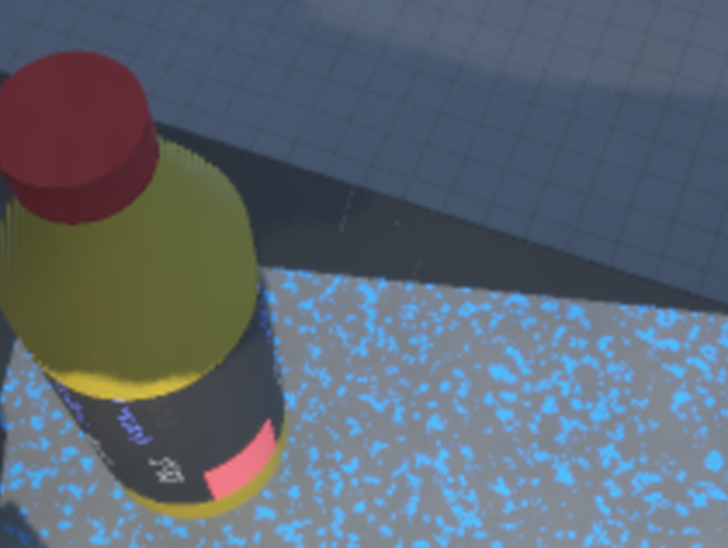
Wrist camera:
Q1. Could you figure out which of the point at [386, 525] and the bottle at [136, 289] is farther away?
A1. the point at [386, 525]

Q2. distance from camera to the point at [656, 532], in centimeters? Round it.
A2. 34 cm

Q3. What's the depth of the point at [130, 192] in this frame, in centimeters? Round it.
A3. 21 cm

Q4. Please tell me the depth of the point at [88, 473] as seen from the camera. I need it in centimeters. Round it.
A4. 35 cm

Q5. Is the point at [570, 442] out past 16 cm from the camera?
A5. yes

